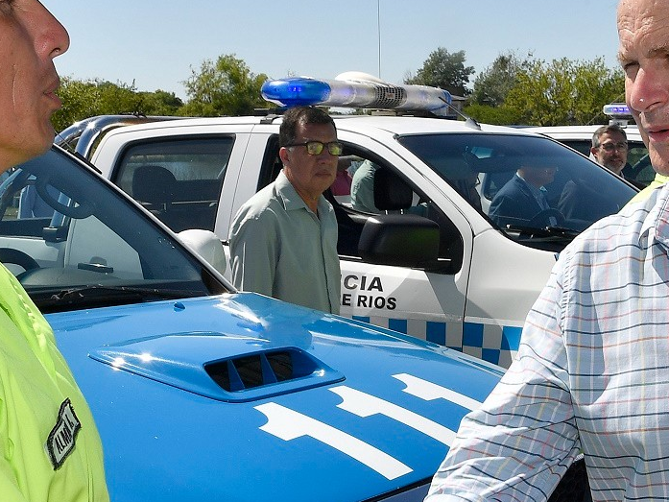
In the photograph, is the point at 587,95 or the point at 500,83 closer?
the point at 587,95

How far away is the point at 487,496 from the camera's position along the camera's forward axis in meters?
1.89

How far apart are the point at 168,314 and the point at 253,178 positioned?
9.31 ft

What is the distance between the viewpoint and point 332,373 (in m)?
2.82

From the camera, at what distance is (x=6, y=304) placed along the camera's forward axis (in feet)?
4.89

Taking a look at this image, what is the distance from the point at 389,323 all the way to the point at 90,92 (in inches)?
1451

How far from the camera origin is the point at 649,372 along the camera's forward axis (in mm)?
1740

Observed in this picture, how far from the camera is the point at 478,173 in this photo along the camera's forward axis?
5866 mm

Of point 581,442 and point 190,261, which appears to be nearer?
point 581,442

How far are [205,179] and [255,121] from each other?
0.37 metres

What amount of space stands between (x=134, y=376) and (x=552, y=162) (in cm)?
402

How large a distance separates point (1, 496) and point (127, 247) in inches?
98.2

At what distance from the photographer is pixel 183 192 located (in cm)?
627

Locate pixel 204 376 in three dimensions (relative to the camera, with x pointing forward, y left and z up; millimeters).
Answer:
(2655, 270, -264)

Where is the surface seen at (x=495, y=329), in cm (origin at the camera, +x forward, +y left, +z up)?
(526, -67, -33)

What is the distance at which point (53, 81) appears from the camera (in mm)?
1566

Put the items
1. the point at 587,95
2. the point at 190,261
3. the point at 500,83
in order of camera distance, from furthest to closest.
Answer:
the point at 500,83
the point at 587,95
the point at 190,261

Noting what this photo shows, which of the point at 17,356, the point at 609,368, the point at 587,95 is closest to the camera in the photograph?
the point at 17,356

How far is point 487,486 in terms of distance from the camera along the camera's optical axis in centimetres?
189

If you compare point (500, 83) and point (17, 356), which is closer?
point (17, 356)

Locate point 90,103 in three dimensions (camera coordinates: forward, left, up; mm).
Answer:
(39206, 7411, 4484)

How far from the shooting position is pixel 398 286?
5577 millimetres

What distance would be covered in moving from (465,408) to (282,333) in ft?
1.74
